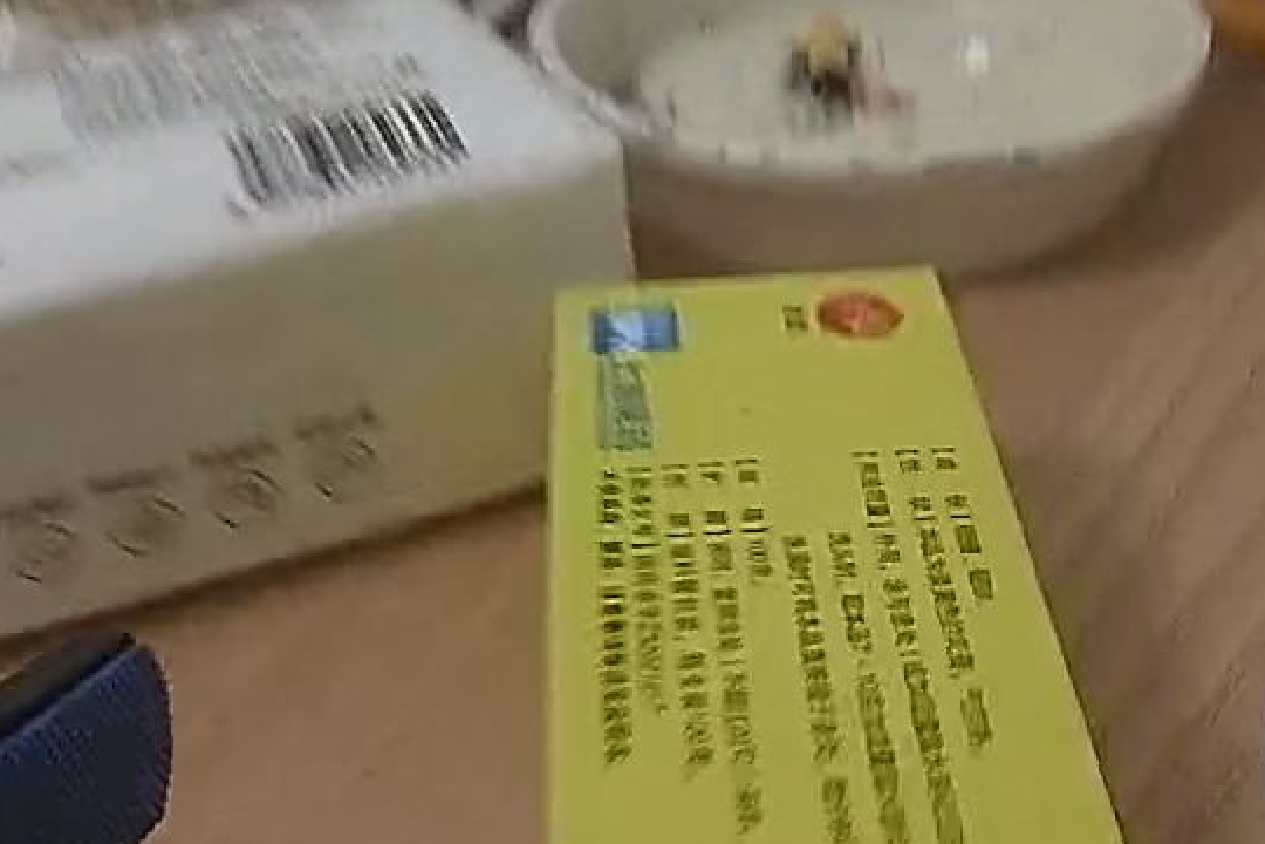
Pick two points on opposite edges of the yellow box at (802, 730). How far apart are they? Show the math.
Real size ≈ 5.3 cm
Opposite edges: (551, 730), (1085, 730)
Size in the image = 1085 − 551 = 534 px
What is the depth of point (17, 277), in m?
0.21
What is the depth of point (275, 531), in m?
0.24
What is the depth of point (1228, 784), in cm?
20.8
